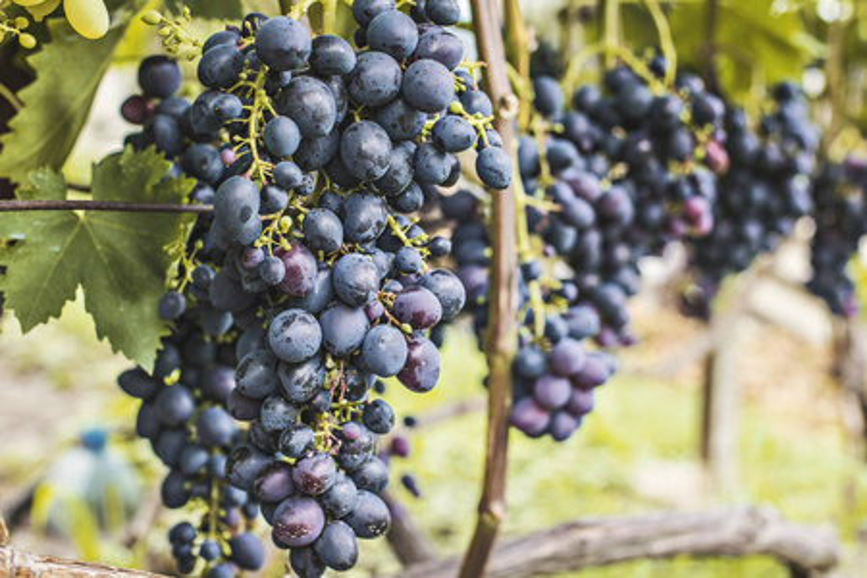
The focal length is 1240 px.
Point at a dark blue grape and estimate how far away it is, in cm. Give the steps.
Position in the image: (309, 106)
Edge pixels: (289, 83), (332, 128)
Span in pixels = sqrt((332 - 289)**2 + (128 - 83)**2) = 62 px
Real span ~ 2.1 cm
Distance from the camera = focal length * real span / span in pixels = 1240 * 2.1 / 62 = 42.0 cm
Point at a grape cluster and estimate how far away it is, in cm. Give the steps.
Position in the image: (592, 226)
Edge pixels: (515, 422), (657, 60)
Span in pixels = sqrt((657 - 515)**2 + (422 - 60)**2) = 389 px
Real span ~ 19.8 cm
Distance from the camera = focal length * real span / span in pixels = 1240 * 19.8 / 389 = 63.1 cm
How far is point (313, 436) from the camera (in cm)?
44.3
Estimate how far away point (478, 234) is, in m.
0.586
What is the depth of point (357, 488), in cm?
45.8
